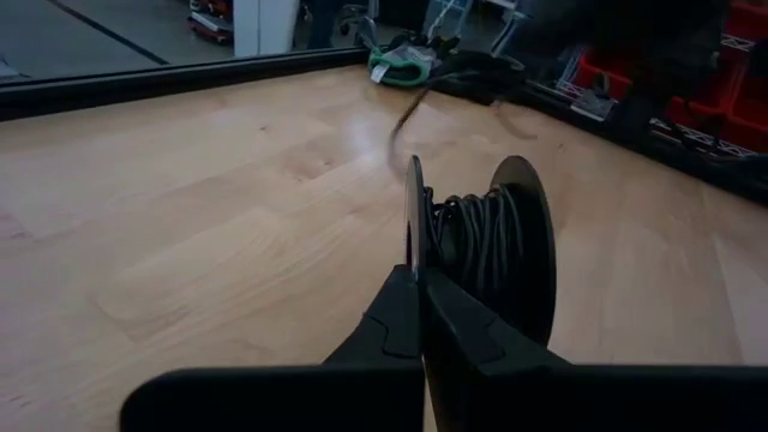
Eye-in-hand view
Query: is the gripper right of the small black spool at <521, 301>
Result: No
